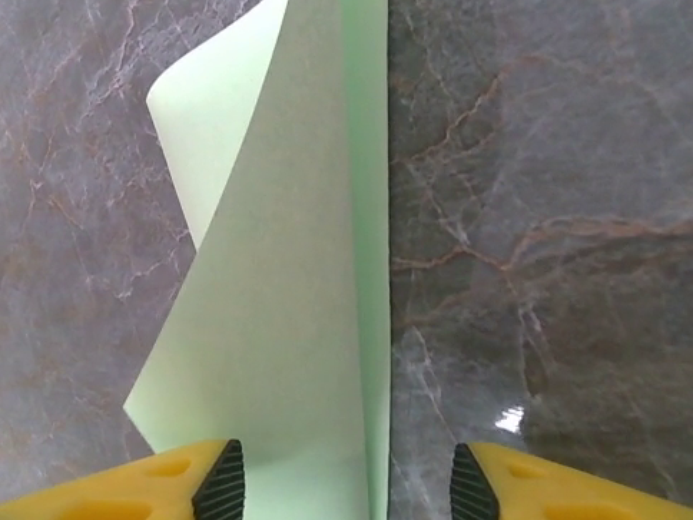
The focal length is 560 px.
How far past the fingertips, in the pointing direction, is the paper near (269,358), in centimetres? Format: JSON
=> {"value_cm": 2.4}
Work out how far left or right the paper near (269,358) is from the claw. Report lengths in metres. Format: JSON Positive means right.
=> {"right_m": -0.016}
